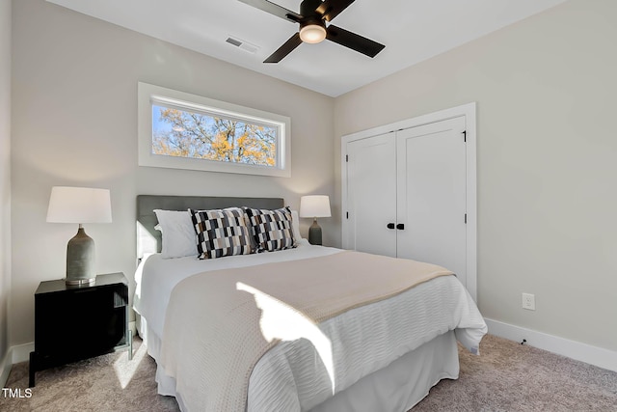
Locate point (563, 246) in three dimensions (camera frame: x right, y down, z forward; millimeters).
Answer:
(2043, 324, 2316)

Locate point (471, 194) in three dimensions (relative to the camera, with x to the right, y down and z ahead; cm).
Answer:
(161, -11, 284)

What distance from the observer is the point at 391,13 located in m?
2.42

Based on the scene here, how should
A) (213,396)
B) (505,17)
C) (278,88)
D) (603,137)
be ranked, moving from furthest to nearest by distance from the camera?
(278,88) > (505,17) > (603,137) > (213,396)

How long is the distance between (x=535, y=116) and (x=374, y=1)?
1.65m

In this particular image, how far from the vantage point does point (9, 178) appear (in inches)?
83.3

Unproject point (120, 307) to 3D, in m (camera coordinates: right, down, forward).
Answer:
(-1.38, 0.75, 2.13)

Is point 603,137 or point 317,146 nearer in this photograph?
point 603,137

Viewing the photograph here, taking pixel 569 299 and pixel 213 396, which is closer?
pixel 213 396

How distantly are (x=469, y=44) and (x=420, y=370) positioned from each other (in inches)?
117

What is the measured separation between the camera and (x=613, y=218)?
2.09 meters

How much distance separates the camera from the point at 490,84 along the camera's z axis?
2.73 metres

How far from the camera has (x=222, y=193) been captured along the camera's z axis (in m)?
3.17

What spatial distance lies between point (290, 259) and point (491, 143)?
2.16m

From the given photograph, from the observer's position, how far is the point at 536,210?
2.45 metres

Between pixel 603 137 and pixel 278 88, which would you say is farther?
pixel 278 88

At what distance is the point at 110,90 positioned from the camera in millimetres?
2541

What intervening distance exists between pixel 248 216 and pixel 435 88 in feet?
7.94

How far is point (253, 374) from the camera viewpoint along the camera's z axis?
949 millimetres

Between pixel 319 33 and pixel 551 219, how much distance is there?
7.72ft

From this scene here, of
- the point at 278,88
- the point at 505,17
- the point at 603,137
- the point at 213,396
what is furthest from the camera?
the point at 278,88

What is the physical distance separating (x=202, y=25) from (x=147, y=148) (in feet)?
3.99

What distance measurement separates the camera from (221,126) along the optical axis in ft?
10.7
